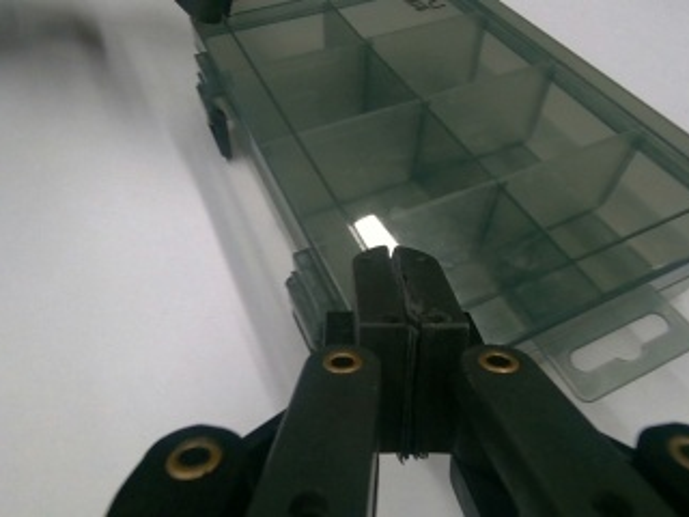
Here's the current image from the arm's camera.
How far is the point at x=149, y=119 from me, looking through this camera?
23.8cm
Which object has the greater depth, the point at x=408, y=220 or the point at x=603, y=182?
The point at x=603, y=182
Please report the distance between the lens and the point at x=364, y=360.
7.2cm
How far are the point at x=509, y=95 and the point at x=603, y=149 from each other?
4.8cm
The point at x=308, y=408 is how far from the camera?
6.3cm
